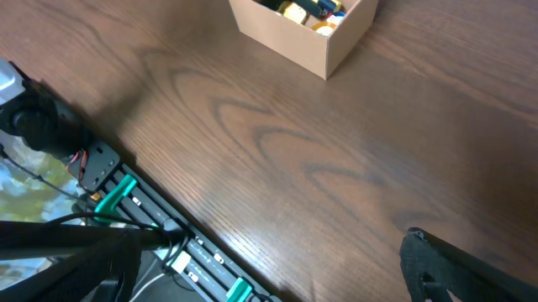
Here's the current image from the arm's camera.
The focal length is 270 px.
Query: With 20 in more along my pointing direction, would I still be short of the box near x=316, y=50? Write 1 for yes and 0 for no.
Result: 0
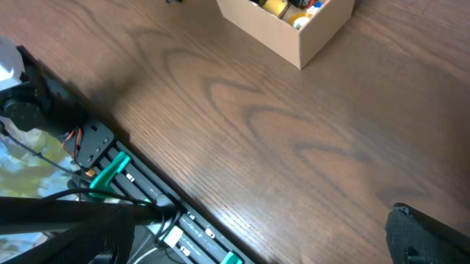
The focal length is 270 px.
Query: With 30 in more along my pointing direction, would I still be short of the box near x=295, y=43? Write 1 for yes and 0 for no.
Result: 0
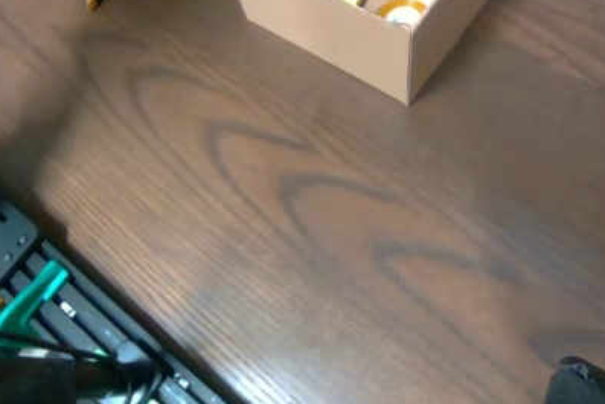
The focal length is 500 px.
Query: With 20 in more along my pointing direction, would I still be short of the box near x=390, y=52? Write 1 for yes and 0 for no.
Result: 0
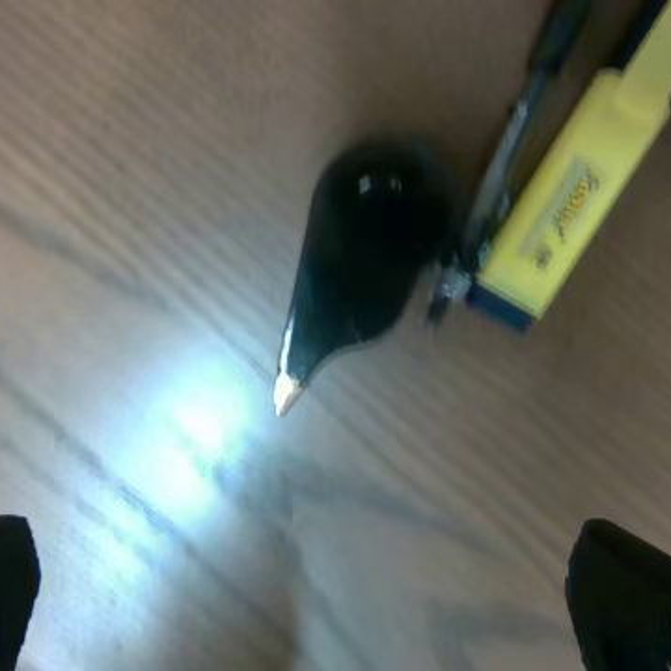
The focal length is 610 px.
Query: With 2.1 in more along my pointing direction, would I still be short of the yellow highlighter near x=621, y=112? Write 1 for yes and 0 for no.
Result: 1
